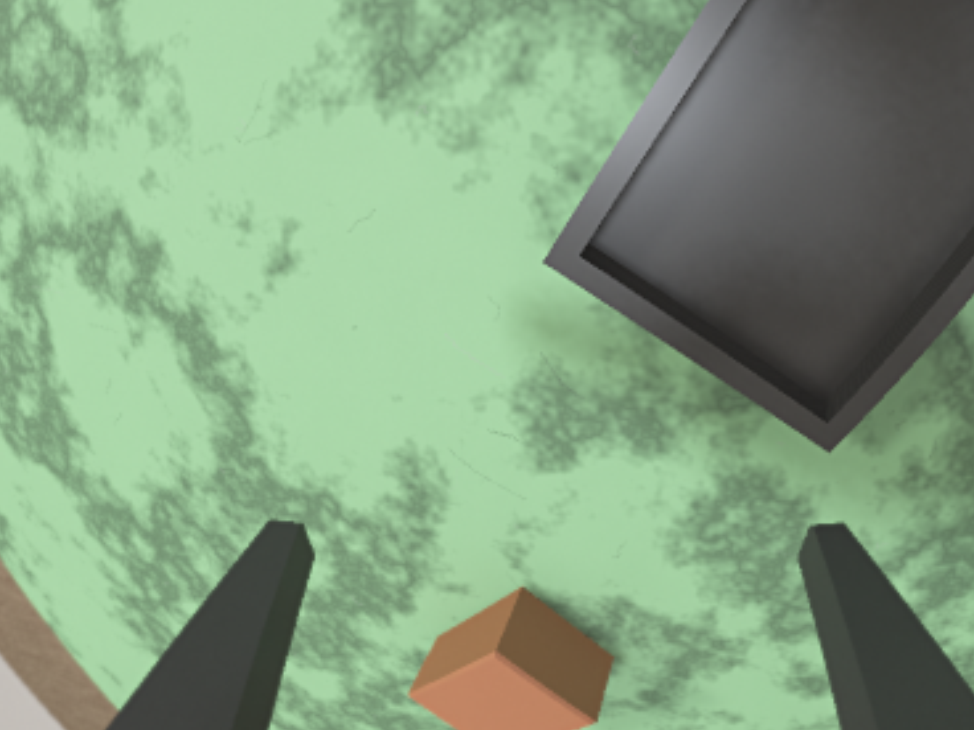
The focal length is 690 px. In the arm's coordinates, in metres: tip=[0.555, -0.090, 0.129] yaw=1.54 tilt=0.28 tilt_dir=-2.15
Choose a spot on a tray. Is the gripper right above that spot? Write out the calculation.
Tray: pixel (840, 146)
Spot straight below the gripper: (633, 332)
Offset right in the image ~ 0.049 m
Offset up in the image ~ 0.058 m
Image right, in the arm's axes = (cos(yaw), sin(yaw)) = (cos(1.54), sin(1.54)) = (0.031, 1.000)
Image up, in the arm's axes = (-sin(yaw), cos(yaw)) = (-1.000, 0.031)
Move = offset right * image right + offset up * image up = 0.049 * (0.031, 1.000) + 0.058 * (-1.000, 0.031) = (-0.056, 0.051) m
Target = tip + move = (0.555, -0.090) + (-0.056, 0.051) = (0.499, -0.039) m
Length of the move = sqrt((-0.056)**2 + 0.051**2) = 0.076 m
Lined up (within 0.02 m)? 0.076 >= 0.02, so no
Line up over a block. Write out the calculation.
Block: pixel (514, 675)
Spot straight below the gripper: (633, 332)
Offset right in the image ~ -0.027 m
Offset up in the image ~ -0.117 m
Image right, in the arm's axes = (cos(yaw), sin(yaw)) = (cos(1.54), sin(1.54)) = (0.031, 1.000)
Image up, in the arm's axes = (-sin(yaw), cos(yaw)) = (-1.000, 0.031)
Move = offset right * image right + offset up * image up = -0.027 * (0.031, 1.000) + (-0.117) * (-1.000, 0.031) = (0.116, -0.031) m
Target = tip + move = (0.555, -0.090) + (0.116, -0.031) = (0.671, -0.121) m
Length of the move = sqrt(0.116**2 + (-0.031)**2) = 0.120 m
Already lined up (within 0.02 m)? 0.120 >= 0.02, so no
